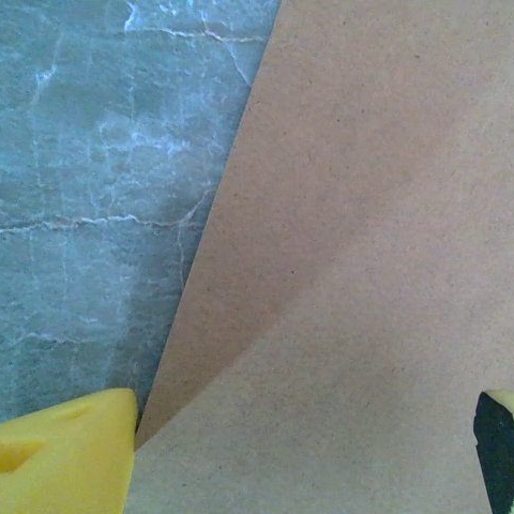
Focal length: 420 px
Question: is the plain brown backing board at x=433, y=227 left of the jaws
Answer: No

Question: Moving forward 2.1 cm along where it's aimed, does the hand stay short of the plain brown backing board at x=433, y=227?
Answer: Yes

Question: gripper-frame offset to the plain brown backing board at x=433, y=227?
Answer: Right 3.1 cm, up 3.0 cm, forward 3.7 cm

